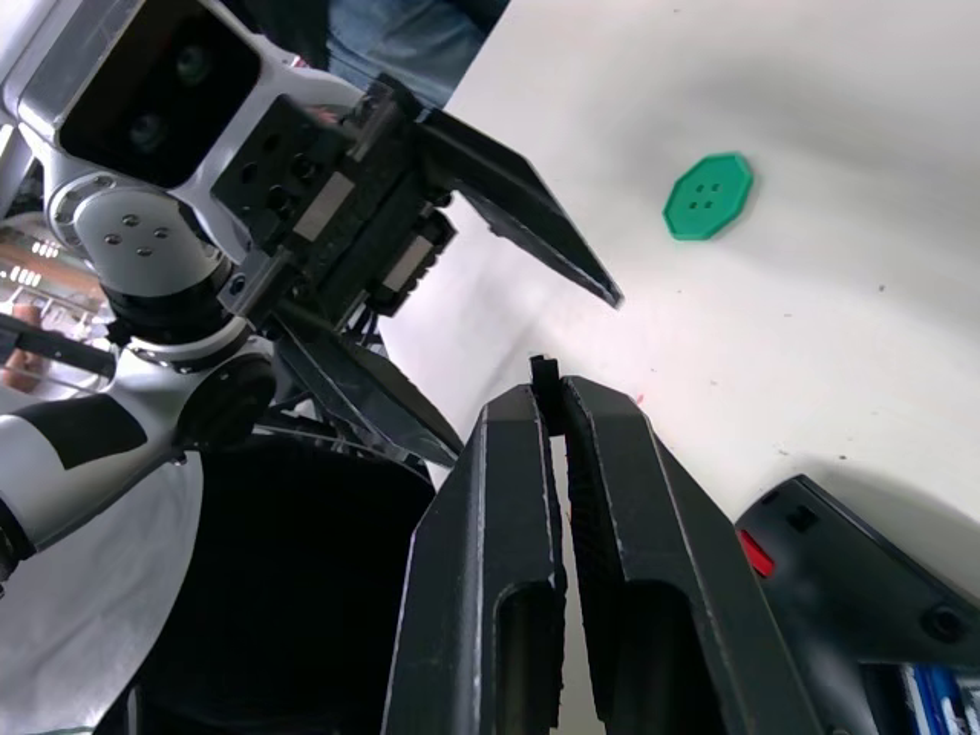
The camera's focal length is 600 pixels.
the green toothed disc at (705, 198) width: 0.05m.
